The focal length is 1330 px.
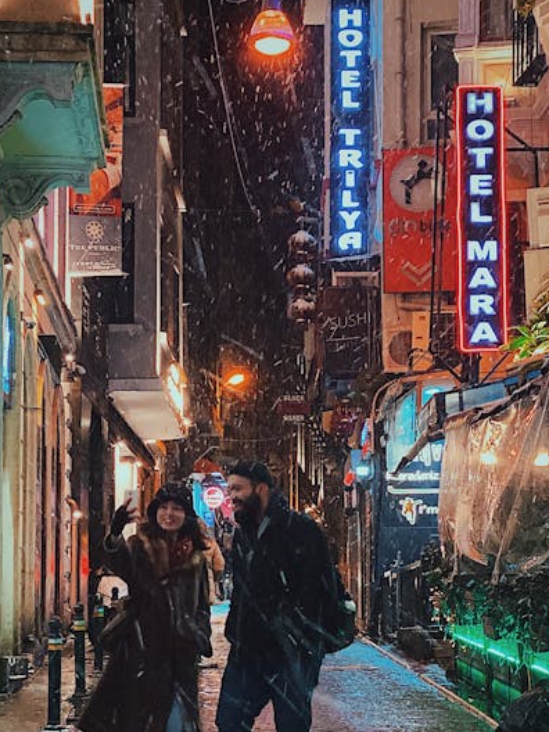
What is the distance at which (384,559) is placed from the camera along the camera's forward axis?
2778 cm

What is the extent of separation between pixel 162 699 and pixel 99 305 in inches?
979

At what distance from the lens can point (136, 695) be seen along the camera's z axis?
7.18 meters

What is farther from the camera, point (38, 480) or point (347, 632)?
point (38, 480)

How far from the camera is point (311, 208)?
5288 centimetres

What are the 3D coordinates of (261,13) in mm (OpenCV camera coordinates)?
(-260, -6898, 26884)

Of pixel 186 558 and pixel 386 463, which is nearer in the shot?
pixel 186 558

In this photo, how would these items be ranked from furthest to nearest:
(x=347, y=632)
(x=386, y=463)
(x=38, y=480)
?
(x=386, y=463), (x=38, y=480), (x=347, y=632)

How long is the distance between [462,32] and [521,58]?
3527mm

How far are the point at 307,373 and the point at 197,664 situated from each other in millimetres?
64629

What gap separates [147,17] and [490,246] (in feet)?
60.4

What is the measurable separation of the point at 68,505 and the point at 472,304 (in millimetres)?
8833

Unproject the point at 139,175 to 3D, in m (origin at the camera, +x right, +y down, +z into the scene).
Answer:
(-3.42, -4.80, 34.32)

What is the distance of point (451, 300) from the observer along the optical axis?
2854cm

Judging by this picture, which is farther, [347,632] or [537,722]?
[537,722]

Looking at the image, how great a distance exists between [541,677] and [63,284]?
13732 mm

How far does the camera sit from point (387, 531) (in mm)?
28066

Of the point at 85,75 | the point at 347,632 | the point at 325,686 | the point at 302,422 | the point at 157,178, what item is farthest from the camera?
the point at 302,422

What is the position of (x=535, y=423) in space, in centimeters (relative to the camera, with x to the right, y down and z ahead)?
(244, 54, 1245)

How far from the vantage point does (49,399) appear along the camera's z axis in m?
21.7

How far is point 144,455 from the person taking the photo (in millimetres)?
44201

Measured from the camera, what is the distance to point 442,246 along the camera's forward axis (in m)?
27.2

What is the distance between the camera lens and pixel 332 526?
5372cm
